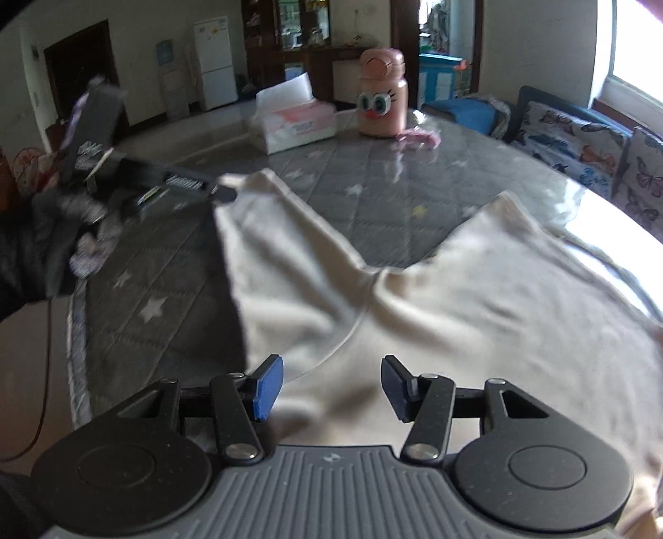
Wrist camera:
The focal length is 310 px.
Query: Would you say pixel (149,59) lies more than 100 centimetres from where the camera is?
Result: yes
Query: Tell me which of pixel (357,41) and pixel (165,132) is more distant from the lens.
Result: pixel (165,132)
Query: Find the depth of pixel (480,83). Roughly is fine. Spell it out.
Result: one hundred fifty-seven centimetres
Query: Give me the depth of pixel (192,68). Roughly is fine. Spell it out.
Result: three hundred twenty-seven centimetres
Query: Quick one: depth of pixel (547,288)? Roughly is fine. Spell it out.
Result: twenty-two centimetres
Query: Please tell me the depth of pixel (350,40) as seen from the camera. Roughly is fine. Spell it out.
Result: two hundred one centimetres
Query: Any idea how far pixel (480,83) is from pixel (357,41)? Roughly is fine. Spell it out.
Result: one hundred sixteen centimetres
